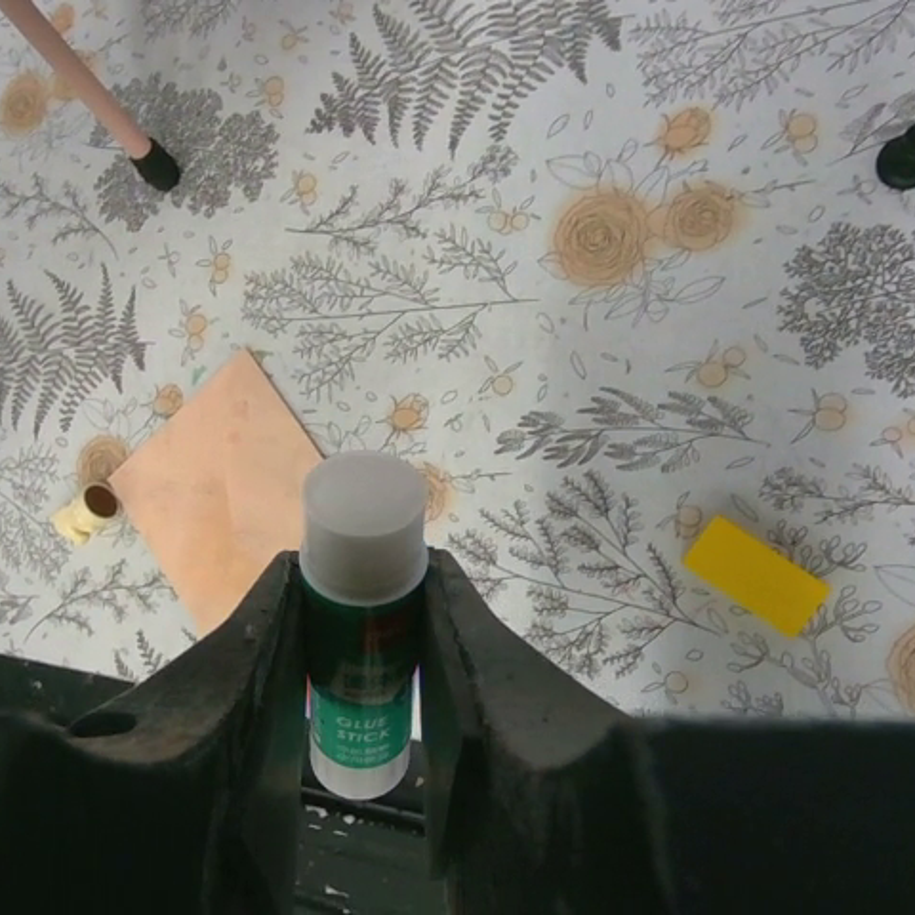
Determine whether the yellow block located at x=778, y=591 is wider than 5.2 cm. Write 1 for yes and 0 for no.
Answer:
0
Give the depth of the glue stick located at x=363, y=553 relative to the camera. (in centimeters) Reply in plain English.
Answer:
The z-distance from the camera to the glue stick located at x=363, y=553 is 11.4 cm.
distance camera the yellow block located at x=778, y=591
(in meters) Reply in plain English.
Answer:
The distance from the camera to the yellow block located at x=778, y=591 is 0.321 m.
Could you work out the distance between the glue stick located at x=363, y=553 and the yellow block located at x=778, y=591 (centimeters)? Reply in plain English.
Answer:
distance from the glue stick located at x=363, y=553 to the yellow block located at x=778, y=591 is roughly 26.4 cm
